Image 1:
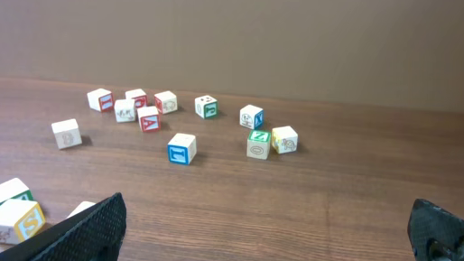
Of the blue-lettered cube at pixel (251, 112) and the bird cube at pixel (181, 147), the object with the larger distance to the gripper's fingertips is the blue-lettered cube.
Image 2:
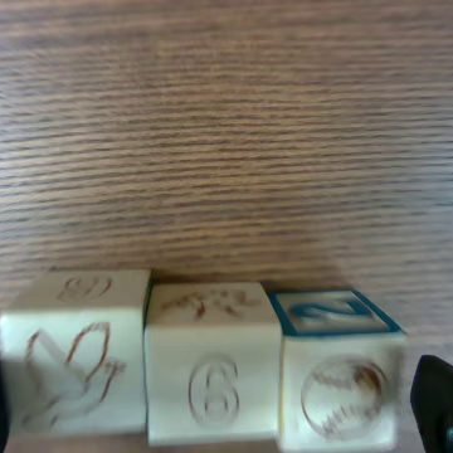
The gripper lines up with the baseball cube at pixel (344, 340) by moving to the right.
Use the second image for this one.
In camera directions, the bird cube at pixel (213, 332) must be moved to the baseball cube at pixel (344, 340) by 1in to the right, 0in down and 0in forward.
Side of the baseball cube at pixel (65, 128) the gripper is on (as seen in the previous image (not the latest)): right
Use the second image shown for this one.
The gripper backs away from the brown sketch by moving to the right.
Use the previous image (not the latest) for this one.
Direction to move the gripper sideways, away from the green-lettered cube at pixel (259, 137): right.
